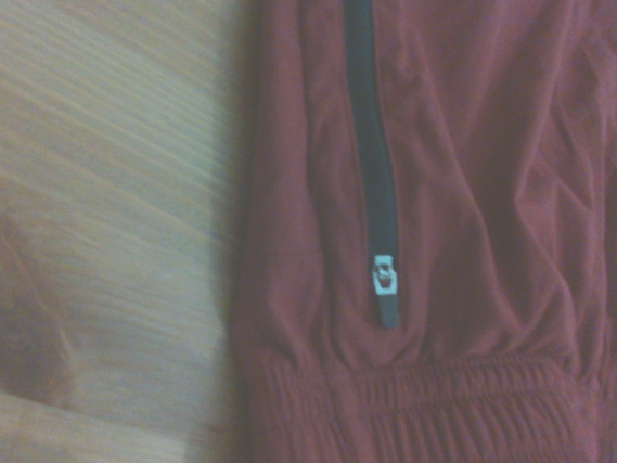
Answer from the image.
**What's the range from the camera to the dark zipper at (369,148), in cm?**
about 20 centimetres

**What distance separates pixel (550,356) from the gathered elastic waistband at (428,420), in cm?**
about 5 centimetres

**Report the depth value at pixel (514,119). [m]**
about 0.23 metres

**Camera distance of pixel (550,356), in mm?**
about 220 millimetres

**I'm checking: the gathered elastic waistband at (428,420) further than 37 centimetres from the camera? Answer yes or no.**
no

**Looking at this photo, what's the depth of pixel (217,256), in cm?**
about 19 centimetres

